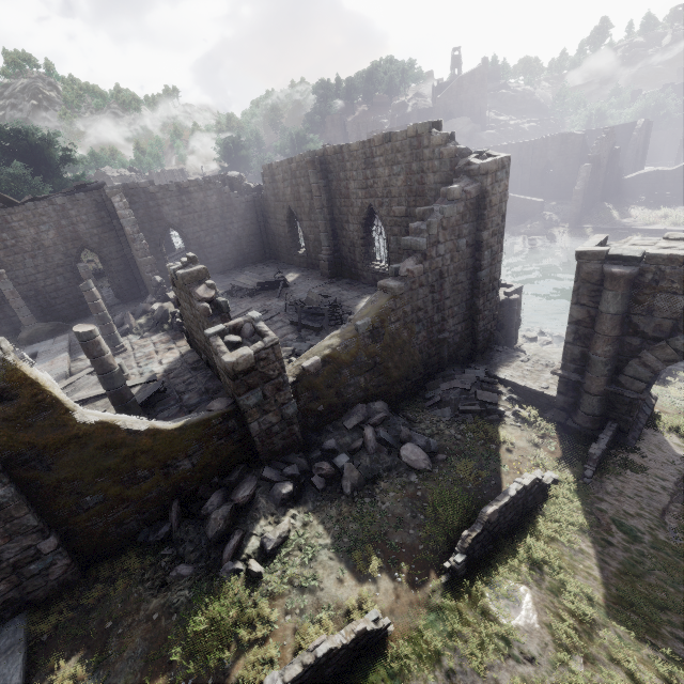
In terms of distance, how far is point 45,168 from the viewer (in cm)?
3791

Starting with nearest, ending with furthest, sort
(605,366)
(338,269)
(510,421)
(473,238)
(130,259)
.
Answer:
(605,366) → (510,421) → (473,238) → (338,269) → (130,259)

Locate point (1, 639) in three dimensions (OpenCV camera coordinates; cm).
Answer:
(-645, 564, 648)

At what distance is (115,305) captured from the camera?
23250mm

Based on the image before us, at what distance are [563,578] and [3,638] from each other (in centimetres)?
1069

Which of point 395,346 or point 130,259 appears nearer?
point 395,346

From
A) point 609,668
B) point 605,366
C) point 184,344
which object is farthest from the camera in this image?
point 184,344

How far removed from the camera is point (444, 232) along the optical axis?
37.2 feet

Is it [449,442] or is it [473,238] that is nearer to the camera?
[449,442]

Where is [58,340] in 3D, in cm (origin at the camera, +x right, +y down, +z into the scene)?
(-1458, -8, 1758)

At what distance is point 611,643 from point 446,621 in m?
2.62

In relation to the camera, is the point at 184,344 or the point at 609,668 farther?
the point at 184,344

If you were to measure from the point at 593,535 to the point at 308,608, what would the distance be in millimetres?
6117

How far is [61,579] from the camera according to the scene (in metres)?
7.14

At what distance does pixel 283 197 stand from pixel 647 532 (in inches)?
916

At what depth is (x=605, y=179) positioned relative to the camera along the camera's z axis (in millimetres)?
37219

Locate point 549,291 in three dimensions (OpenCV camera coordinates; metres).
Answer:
(17.11, -4.18, 28.16)

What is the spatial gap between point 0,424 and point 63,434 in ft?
3.05

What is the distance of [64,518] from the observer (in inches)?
279

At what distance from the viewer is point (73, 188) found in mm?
20578

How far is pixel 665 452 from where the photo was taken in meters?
9.66

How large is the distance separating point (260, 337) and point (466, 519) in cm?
650

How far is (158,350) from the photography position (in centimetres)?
1511
